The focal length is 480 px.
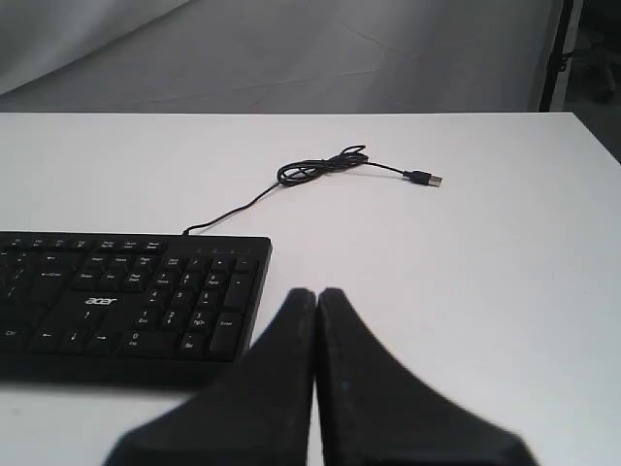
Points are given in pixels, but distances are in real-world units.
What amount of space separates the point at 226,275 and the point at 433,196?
0.246 m

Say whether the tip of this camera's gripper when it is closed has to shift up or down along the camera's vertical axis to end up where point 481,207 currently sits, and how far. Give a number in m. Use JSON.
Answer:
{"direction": "up", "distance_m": 0.040}

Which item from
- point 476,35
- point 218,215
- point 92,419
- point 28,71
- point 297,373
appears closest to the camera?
point 297,373

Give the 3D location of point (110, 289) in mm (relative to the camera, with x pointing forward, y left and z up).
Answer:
(356, 148, -56)

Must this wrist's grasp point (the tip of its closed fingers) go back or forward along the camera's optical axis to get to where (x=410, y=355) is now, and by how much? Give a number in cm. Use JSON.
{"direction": "forward", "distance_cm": 21.0}

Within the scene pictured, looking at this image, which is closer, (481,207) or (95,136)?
(481,207)

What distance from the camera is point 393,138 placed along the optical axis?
62.5cm

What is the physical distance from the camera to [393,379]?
0.246 feet

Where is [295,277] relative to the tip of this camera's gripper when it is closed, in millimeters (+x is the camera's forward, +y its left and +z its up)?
(280, 14, -20)

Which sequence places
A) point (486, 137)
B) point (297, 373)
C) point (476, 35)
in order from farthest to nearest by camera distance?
point (476, 35) > point (486, 137) > point (297, 373)

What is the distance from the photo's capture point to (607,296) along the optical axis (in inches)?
14.72

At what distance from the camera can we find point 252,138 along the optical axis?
0.630 meters

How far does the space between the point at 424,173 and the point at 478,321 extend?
0.213 metres

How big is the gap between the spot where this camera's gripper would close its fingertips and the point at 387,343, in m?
0.233

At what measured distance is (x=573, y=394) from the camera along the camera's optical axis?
0.992ft

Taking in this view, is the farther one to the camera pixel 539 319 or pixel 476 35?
pixel 476 35

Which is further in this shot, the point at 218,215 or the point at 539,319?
the point at 218,215

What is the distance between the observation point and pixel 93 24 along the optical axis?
107.0 cm

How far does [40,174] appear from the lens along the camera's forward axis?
1.829ft

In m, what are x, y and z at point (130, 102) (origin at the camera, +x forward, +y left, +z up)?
(1.150, 0.428, 0.266)

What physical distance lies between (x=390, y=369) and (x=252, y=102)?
111.3cm

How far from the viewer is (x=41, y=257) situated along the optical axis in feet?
1.293

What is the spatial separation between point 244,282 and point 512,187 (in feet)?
1.045

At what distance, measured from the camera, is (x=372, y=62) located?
108.6 cm

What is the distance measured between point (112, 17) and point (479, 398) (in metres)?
1.081

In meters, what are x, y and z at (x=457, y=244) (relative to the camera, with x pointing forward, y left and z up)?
(0.434, -0.134, -0.028)

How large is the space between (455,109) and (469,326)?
0.864m
